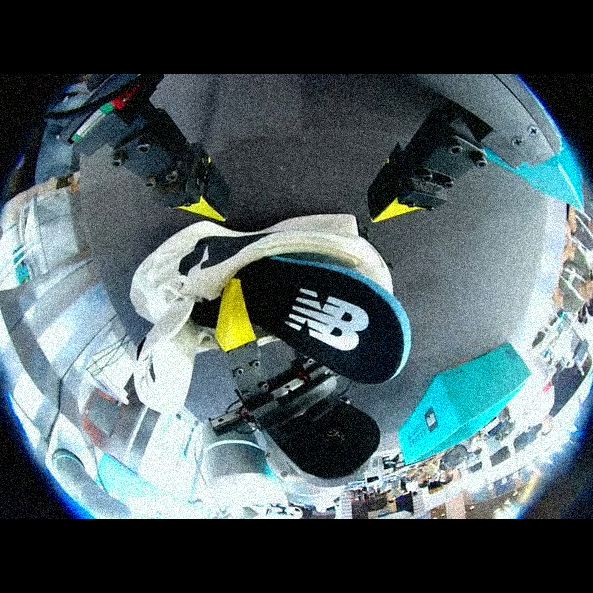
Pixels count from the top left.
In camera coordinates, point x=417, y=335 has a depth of 26 centimetres.
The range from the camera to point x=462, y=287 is 22 centimetres.
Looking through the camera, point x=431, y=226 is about 18 centimetres away.
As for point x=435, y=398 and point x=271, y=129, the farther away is point x=435, y=398.
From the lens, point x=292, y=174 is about 17 centimetres away.
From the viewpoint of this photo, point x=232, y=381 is 33 centimetres away.
